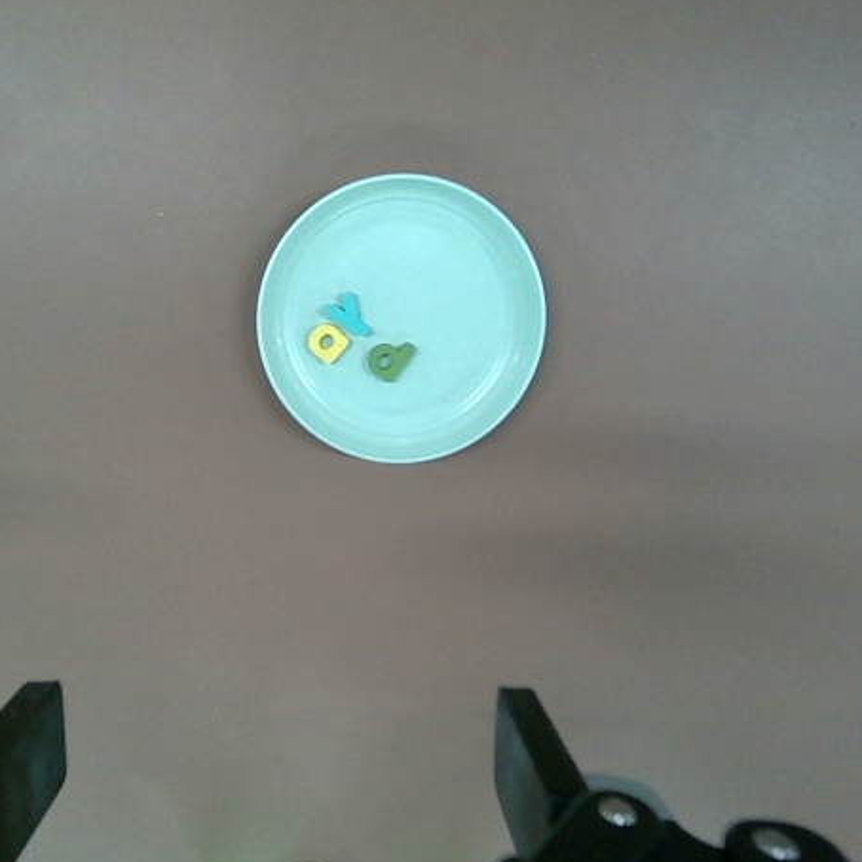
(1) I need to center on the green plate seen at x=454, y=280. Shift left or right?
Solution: Right for the green plate.
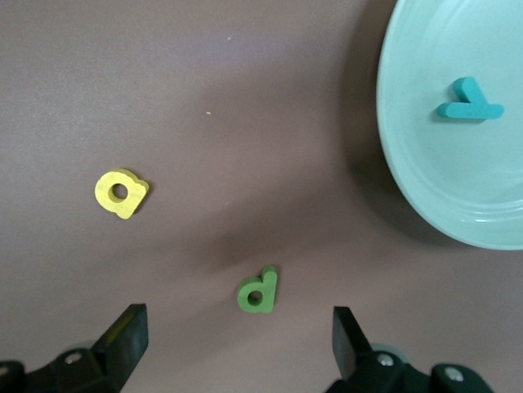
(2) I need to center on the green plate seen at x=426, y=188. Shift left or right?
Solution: Right for the green plate seen at x=426, y=188.
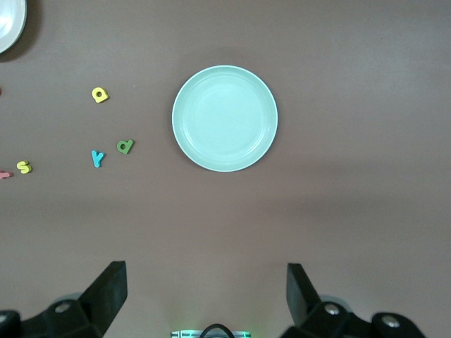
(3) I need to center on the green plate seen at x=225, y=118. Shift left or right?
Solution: Right for the green plate seen at x=225, y=118.
